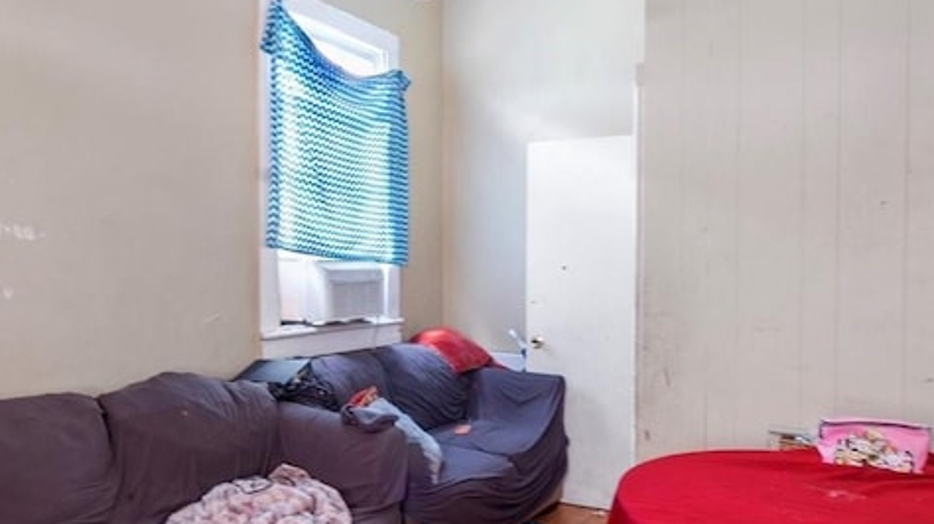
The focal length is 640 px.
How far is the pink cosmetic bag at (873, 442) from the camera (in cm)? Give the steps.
Opposite edges: (815, 437), (930, 452)
Actual span ≈ 31.6 cm
Span in pixels = √((930 - 815)² + (452 - 437)²) = 116 px
Depth = focal length · actual span / span in pixels = 640 · 31.6 / 116 = 174.3 cm
